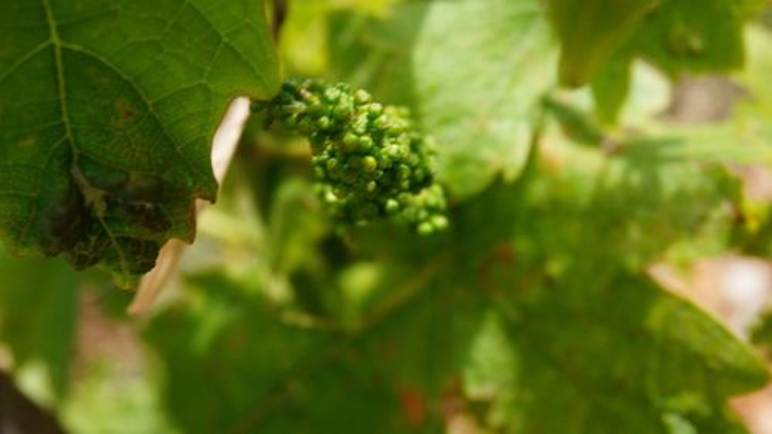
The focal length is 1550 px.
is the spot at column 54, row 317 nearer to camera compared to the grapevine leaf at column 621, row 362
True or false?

False

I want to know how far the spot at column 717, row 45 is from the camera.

48.0 centimeters from the camera.

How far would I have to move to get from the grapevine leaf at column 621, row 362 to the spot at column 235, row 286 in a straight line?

Around 18.2 centimeters, point to point.

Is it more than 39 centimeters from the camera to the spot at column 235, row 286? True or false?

True

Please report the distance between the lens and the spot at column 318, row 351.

Its depth is about 57.6 centimeters.

